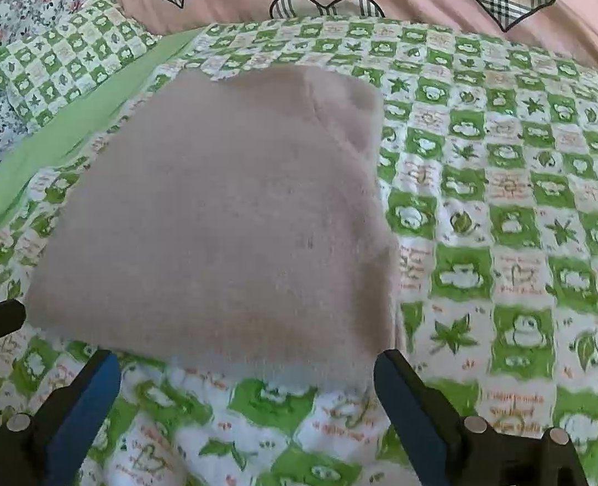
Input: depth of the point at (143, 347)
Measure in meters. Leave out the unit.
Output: 0.152
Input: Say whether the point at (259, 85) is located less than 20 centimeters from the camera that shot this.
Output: No.
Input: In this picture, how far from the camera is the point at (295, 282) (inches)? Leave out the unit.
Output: 6.3
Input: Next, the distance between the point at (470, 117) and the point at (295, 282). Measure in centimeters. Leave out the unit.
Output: 27.7
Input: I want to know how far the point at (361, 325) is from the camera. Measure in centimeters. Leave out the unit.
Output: 14.8
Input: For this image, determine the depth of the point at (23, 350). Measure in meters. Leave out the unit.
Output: 0.180
